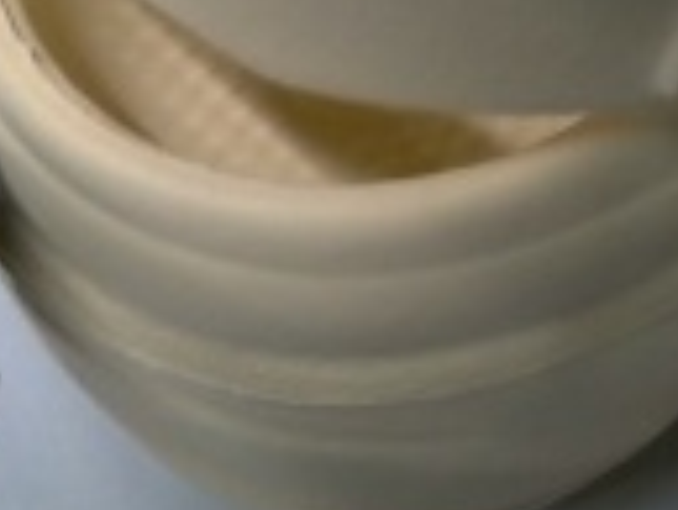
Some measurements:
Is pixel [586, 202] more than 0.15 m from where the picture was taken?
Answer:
No
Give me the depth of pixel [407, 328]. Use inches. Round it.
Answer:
Close to 3 in.
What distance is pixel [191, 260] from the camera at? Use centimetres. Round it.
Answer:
Roughly 8 cm.
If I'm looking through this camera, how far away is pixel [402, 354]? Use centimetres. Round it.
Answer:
It's about 9 cm away.
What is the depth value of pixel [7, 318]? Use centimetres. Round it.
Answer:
The camera is 15 cm from pixel [7, 318].
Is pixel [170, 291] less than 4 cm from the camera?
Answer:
No
